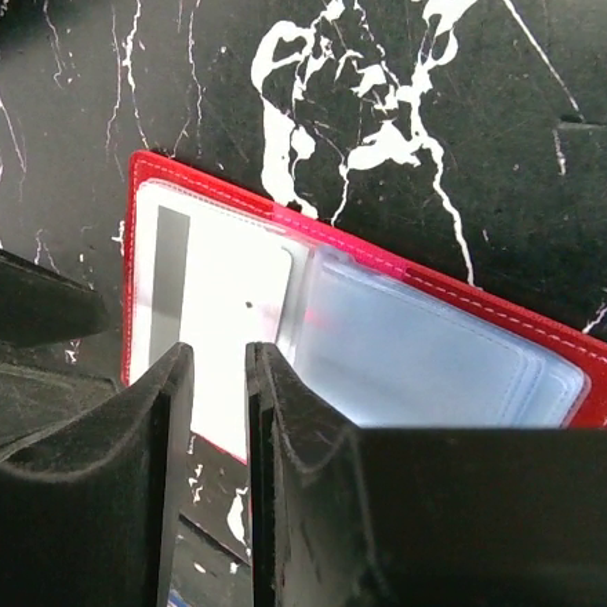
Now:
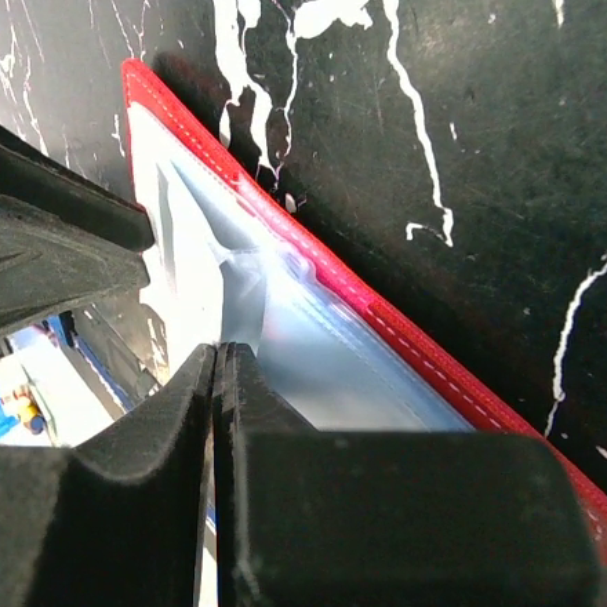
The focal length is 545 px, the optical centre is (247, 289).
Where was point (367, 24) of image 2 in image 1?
[416, 164]
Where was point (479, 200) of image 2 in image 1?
[505, 281]
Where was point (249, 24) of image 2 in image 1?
[301, 156]
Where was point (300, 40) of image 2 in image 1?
[352, 171]
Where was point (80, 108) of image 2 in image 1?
[70, 214]
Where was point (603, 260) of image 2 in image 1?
[597, 313]
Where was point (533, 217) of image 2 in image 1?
[547, 289]
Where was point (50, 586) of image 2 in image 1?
on the gripper
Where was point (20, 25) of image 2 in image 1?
out of view
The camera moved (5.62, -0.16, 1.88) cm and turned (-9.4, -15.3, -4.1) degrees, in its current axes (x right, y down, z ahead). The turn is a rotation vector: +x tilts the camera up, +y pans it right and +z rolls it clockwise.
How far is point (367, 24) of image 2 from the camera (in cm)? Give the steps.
Match in image 1: (416, 164)
Lens distortion: small
Without the rotation = (416, 164) rotated by (9.4, 15.3, 4.1) degrees = (625, 61)
Disparity in x = 625 − 367 = 258 px
Pixels from centre = 625 − 247 = 378 px
Depth = (focal length × move right − pixels from centre × move ahead) / disparity = (545 × 5.62 − 378 × 1.88) / 258 = (3062.9 − 710.64) / 258 = 2352.26 / 258 = 9.1 cm
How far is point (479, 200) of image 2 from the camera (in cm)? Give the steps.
Match in image 1: (505, 281)
Lens distortion: small
Without the rotation = (505, 281) rotated by (9.4, 15.3, 4.1) degrees = (724, 208)
Disparity in x = 724 − 479 = 245 px
Pixels from centre = 724 − 247 = 477 px
Depth = (focal length × move right − pixels from centre × move ahead) / disparity = (545 × 5.62 − 477 × 1.88) / 245 = (3062.9 − 896.76) / 245 = 2166.14 / 245 = 8.8 cm
